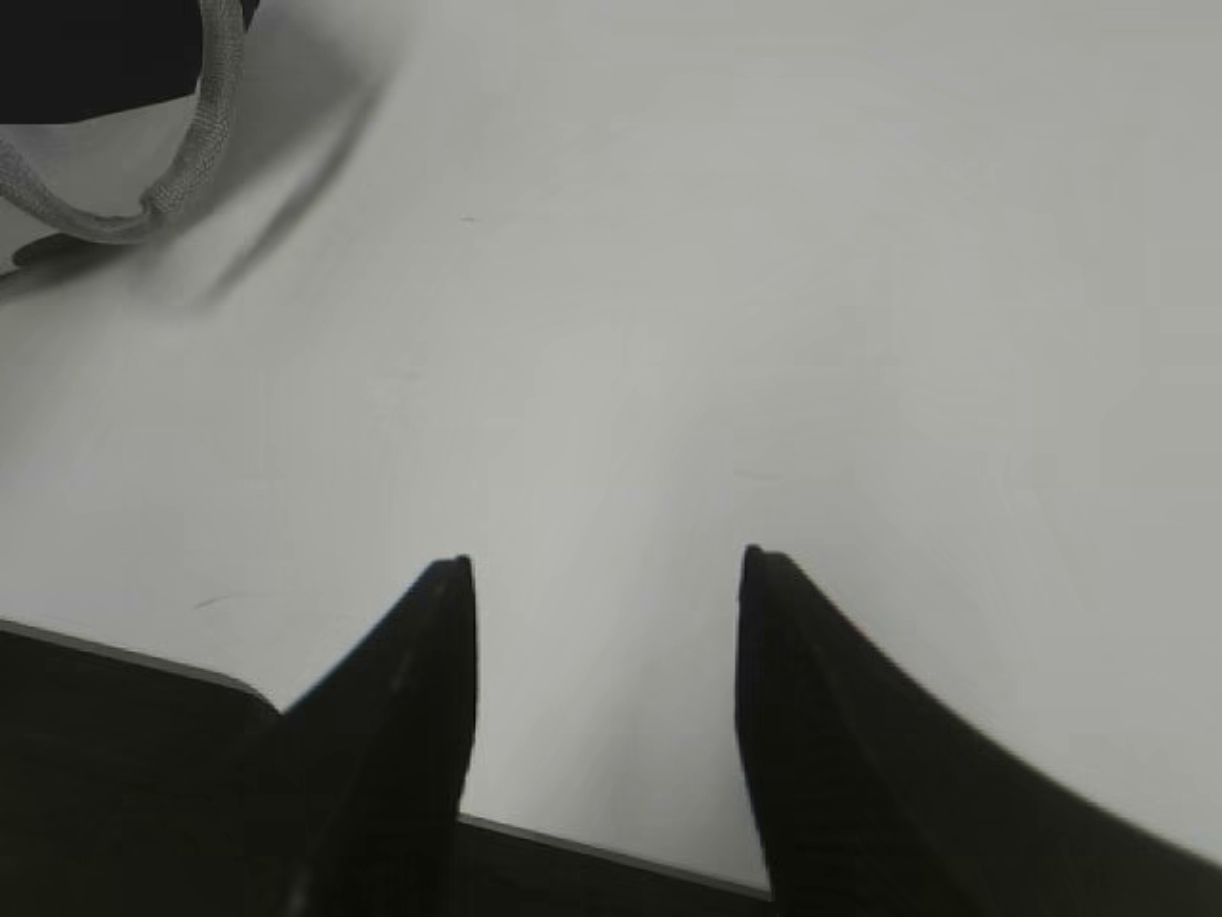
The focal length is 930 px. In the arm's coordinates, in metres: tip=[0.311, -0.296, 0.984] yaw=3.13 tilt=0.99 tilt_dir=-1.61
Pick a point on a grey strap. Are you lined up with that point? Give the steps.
Grey strap: at (201, 151)
Spot straight below the gripper: (568, 870)
Error right in the picture ≈ -0.161 m
Error up in the picture ≈ 0.274 m
Picture right, in the arm's axes = (cos(yaw), sin(yaw)) = (cos(3.13), sin(3.13)) = (-1.000, 0.012)
Picture up, in the arm's axes = (-sin(yaw), cos(yaw)) = (-0.012, -1.000)
Move = error right × picture right + error up × picture up = -0.161 × (-1.000, 0.012) + 0.274 × (-0.012, -1.000) = (0.158, -0.276) m
Goal = tip + move = (0.311, -0.296) + (0.158, -0.276) = (0.469, -0.572) m
Length of the move = √(0.158² + (-0.276)²) = 0.318 m
Lined up (within 0.02 m)? 0.318 ≥ 0.02, so no
